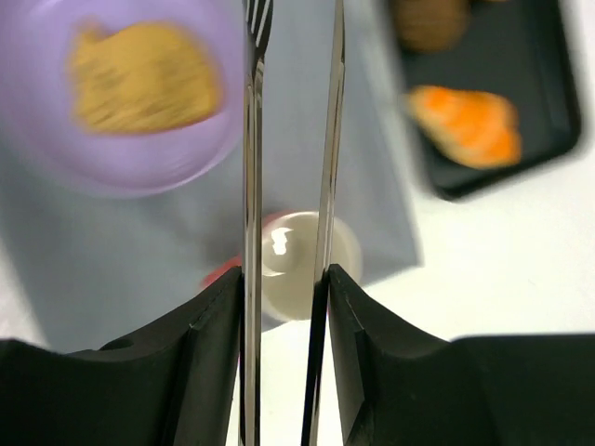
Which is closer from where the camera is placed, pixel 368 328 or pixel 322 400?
pixel 368 328

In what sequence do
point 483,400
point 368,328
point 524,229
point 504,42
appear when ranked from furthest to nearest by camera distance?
point 524,229
point 504,42
point 368,328
point 483,400

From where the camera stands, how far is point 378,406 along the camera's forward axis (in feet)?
0.191

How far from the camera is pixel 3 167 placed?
11.48 inches

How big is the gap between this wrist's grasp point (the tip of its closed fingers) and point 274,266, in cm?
15.1

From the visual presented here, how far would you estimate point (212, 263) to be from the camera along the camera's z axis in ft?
1.127

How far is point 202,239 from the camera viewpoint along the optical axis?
1.115 feet

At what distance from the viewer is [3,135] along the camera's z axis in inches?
11.42

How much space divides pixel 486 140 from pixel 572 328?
1.021 ft

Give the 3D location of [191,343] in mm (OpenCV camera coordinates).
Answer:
(-22, 24, 75)

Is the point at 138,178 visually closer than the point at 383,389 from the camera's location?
No

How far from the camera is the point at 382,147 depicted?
0.382 m

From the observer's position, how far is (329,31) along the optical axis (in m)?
0.359

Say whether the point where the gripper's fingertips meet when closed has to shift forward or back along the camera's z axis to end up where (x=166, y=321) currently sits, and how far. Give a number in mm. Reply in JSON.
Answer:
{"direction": "back", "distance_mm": 60}

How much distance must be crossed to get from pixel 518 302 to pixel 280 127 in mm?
364

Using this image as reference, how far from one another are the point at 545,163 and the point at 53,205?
20.32 inches

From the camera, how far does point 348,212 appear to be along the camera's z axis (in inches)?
14.92

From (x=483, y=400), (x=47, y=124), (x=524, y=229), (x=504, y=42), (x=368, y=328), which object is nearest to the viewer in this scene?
(x=483, y=400)

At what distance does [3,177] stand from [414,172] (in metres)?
0.380

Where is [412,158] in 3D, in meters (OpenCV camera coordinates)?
(0.123, -0.073, 0.399)

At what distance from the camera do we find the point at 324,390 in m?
0.388

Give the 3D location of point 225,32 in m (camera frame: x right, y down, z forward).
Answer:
(-0.065, -0.170, 0.319)

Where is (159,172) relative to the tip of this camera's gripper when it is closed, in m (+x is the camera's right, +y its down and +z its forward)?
(-0.116, -0.066, 0.169)

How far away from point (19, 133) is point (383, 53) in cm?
33.8

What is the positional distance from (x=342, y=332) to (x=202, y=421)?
3.8 centimetres

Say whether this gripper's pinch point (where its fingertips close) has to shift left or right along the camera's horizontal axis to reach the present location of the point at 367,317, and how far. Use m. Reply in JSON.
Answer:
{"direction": "right", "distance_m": 0.022}

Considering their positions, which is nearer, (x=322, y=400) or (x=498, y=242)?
(x=322, y=400)
